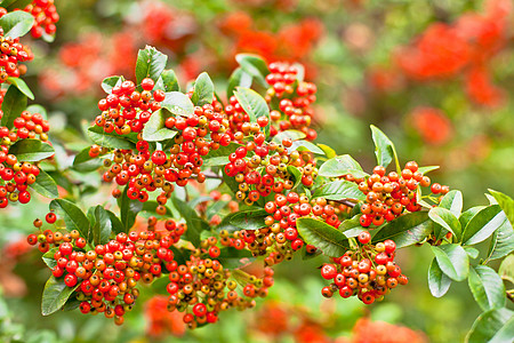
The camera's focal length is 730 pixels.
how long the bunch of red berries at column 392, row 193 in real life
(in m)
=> 0.046
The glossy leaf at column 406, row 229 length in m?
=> 0.033
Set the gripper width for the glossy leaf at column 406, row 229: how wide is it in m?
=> 0.016
